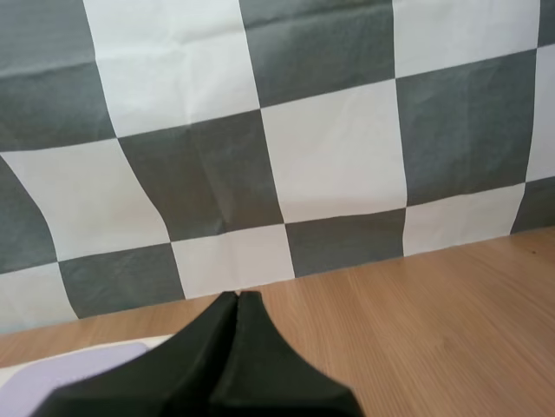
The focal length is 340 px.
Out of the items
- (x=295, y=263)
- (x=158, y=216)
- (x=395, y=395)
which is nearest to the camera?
(x=395, y=395)

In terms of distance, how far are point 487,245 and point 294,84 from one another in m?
0.341

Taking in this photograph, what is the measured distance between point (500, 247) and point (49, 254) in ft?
1.986

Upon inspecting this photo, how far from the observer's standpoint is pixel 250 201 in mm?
417

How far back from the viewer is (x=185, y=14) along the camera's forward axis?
0.339 m

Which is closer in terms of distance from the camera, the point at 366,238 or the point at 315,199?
the point at 315,199

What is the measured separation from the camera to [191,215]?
42.9 centimetres

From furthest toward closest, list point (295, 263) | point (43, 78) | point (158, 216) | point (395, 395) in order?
point (295, 263), point (158, 216), point (43, 78), point (395, 395)

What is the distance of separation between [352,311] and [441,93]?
0.271m

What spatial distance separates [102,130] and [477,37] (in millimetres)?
420

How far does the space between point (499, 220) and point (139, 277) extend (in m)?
0.501

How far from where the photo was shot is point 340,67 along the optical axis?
0.361 meters

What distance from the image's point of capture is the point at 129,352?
26.5cm

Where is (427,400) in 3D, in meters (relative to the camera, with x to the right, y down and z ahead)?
(0.118, 0.150, 0.265)

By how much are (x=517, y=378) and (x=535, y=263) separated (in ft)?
0.632

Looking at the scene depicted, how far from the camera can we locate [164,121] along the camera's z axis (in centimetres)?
35.7

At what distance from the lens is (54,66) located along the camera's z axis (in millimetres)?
342

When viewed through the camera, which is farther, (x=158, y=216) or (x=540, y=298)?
(x=158, y=216)

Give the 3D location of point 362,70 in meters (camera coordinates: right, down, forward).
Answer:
(0.090, -0.155, 0.367)

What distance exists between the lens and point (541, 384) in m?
0.261

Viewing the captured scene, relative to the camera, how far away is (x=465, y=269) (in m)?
0.419

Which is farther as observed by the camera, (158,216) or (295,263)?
(295,263)

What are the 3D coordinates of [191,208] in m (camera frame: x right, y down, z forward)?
(-0.111, -0.005, 0.421)
